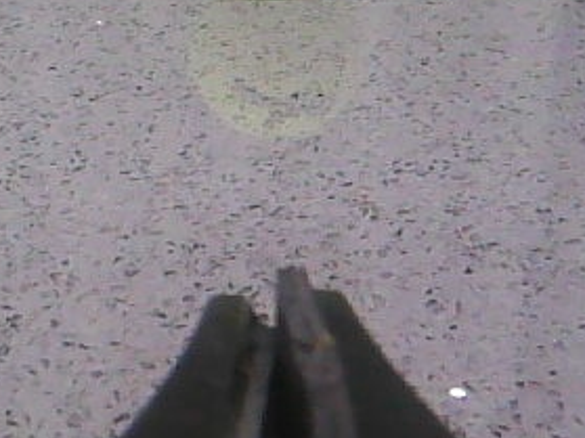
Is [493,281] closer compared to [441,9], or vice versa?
[493,281]

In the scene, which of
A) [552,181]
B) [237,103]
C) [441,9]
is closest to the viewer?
[552,181]

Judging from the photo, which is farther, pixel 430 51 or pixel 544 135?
pixel 430 51

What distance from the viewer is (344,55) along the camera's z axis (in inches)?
11.99

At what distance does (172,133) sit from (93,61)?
0.169ft

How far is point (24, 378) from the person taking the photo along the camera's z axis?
7.69 inches

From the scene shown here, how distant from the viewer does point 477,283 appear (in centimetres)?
21.6

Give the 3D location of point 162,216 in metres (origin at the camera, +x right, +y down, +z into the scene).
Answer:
(-0.030, -0.001, 0.237)

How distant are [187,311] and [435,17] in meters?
0.158

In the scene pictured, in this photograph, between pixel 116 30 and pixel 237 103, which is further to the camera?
pixel 116 30

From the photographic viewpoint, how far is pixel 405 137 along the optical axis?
0.867 feet

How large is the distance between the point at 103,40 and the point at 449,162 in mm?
122

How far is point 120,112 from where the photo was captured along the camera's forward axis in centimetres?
27.8

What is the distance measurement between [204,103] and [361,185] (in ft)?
0.193

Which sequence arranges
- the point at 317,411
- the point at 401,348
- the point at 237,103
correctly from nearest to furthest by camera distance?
the point at 317,411
the point at 401,348
the point at 237,103

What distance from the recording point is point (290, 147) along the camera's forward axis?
26.1 cm

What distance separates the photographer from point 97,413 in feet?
0.616

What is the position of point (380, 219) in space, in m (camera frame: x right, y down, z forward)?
(0.020, 0.000, 0.235)

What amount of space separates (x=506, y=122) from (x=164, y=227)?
0.097m

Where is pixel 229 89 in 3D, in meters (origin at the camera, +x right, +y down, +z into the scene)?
(-0.018, -0.037, 0.288)

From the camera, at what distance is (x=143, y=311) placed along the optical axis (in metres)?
0.210

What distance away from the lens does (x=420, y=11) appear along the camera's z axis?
12.99 inches

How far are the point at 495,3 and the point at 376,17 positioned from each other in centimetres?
4.1
